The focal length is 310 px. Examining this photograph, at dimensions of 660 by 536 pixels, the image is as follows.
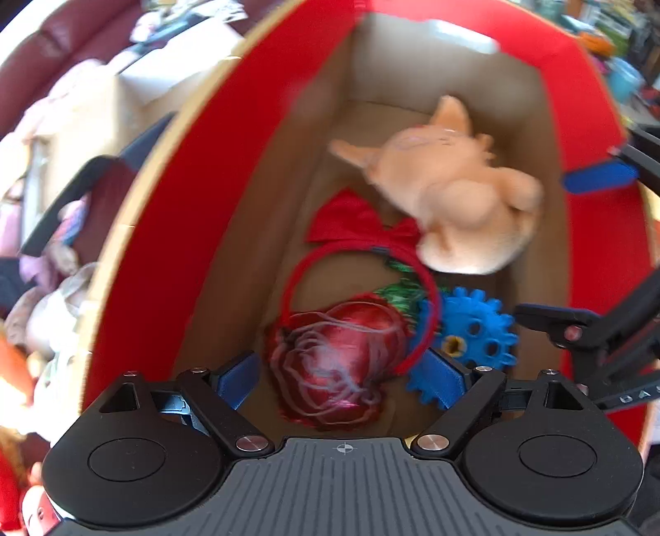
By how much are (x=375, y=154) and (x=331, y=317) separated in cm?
17.1

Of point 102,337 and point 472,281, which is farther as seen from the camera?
point 472,281

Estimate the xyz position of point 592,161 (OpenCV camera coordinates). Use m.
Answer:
(0.192, -0.090, 0.166)

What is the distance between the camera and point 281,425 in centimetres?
28.7

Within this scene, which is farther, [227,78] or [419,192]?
[419,192]

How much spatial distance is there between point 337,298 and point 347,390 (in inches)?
4.69

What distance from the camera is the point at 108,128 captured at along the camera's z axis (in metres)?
0.313

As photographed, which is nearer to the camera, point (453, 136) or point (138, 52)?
point (453, 136)

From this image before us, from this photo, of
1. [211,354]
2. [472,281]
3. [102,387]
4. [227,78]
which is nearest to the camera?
[102,387]

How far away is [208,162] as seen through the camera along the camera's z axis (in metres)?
0.150

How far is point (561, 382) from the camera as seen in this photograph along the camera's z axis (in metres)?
0.078

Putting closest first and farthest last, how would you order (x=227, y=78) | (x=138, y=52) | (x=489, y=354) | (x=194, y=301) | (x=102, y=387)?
(x=102, y=387) → (x=227, y=78) → (x=194, y=301) → (x=489, y=354) → (x=138, y=52)

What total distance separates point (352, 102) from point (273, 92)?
263 millimetres

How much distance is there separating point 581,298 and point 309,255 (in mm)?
265

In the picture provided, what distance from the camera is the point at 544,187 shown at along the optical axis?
9.86 inches

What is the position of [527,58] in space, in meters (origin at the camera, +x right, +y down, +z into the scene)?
(0.212, -0.253, 0.237)

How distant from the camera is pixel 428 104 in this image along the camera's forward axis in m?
0.380

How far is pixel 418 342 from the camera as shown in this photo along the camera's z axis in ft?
0.921

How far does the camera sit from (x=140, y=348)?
12.9cm

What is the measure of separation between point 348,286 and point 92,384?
27.8 cm

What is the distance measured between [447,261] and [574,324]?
142mm

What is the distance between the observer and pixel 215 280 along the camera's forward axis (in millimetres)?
198

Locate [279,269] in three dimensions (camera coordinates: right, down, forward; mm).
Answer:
(-74, -11, 350)
